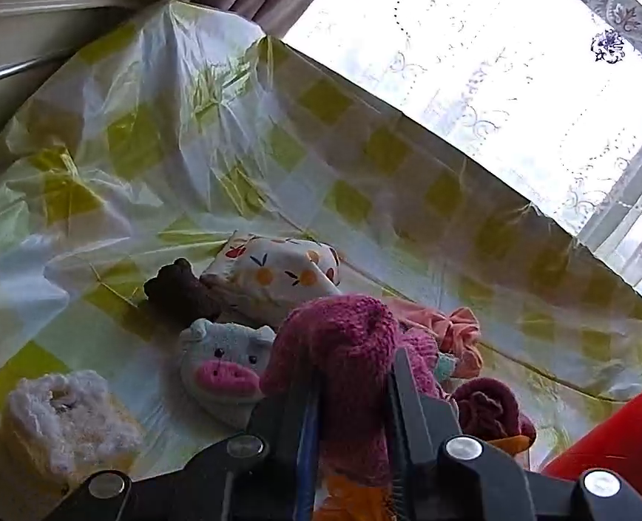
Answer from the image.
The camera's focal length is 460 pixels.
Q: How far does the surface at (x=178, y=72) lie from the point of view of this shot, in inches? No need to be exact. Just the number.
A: 15
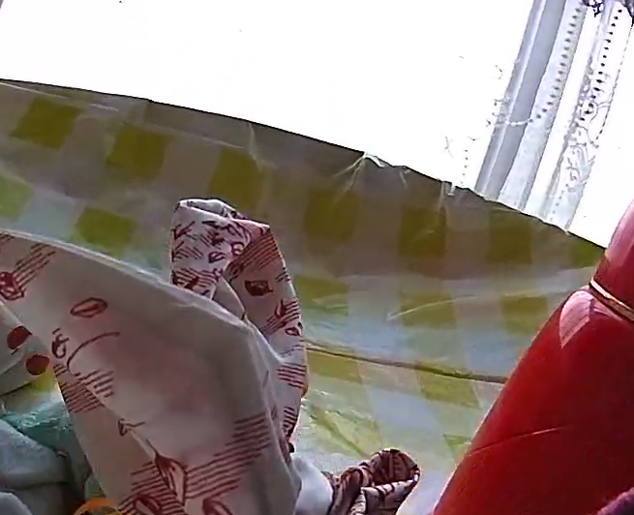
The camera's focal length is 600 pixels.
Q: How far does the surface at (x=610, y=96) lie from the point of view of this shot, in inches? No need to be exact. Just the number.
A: 28
